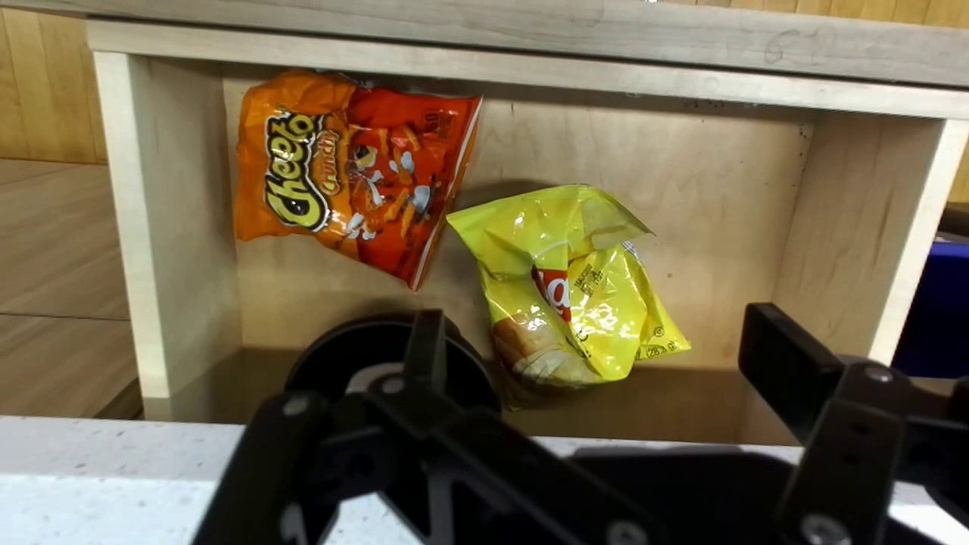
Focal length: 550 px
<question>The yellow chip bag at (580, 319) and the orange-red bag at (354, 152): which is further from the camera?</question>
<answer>The yellow chip bag.</answer>
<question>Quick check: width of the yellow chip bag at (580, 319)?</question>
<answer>10.0 cm.</answer>
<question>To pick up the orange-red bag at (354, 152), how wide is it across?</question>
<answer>11.3 cm.</answer>
